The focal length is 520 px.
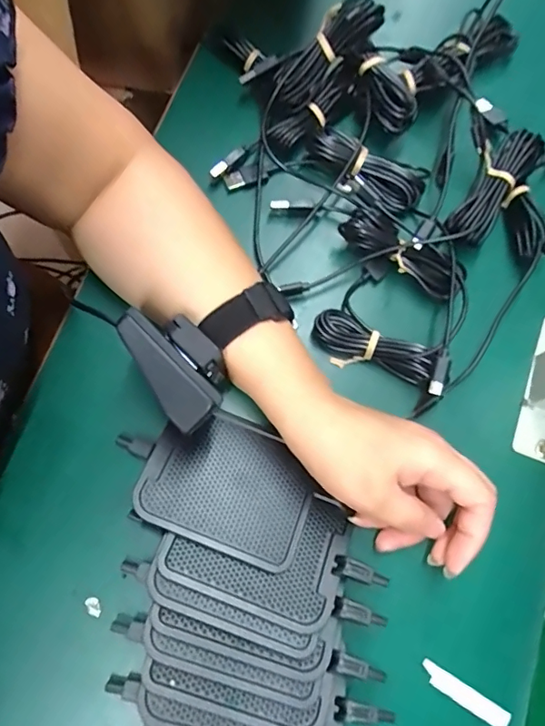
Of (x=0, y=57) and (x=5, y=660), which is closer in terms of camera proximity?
(x=0, y=57)

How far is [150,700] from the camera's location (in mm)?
270

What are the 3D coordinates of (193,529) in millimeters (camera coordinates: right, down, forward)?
(-45, 95, 296)

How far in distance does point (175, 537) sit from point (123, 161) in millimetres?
224

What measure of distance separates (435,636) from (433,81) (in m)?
0.370

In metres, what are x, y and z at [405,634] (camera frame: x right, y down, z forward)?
(0.078, 0.159, 0.303)

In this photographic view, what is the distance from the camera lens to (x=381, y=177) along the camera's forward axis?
1.210 feet

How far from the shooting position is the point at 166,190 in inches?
12.29

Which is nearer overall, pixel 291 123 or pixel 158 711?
pixel 158 711

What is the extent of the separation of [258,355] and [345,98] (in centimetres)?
24.9

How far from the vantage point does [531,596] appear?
326 millimetres

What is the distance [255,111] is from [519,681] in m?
0.423

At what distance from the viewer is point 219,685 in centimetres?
27.4

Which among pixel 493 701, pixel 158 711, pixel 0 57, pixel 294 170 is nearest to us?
pixel 0 57

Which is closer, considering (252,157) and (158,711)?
(158,711)

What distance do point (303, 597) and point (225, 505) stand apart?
2.64 inches

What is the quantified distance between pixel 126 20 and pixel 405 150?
0.227 meters

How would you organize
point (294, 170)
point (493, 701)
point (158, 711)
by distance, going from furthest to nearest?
point (294, 170) > point (493, 701) > point (158, 711)

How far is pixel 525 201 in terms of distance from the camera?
36.3 centimetres

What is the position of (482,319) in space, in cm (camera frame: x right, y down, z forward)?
(15.6, -3.2, 38.4)

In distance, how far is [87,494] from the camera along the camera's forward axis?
12.83 inches

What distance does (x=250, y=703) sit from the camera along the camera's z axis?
0.894ft

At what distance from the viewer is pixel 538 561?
1.102 ft
